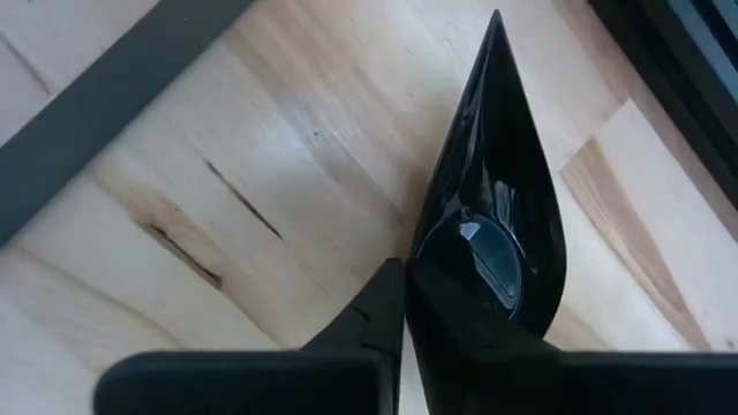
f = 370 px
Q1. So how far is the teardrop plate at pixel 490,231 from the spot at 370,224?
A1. The teardrop plate at pixel 490,231 and the spot at 370,224 sit about 3.3 cm from each other.

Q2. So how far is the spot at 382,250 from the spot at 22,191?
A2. The spot at 382,250 and the spot at 22,191 sit about 9.0 cm from each other.

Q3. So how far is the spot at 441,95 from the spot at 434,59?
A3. The spot at 441,95 and the spot at 434,59 sit about 1.1 cm from each other.

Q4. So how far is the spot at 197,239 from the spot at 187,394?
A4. The spot at 197,239 and the spot at 187,394 sit about 6.8 cm from each other.

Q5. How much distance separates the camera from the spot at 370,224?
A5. Along the camera's viewing axis, the spot at 370,224 is 10.8 cm out.

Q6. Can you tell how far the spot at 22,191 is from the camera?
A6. The camera is separated from the spot at 22,191 by 8.9 cm.

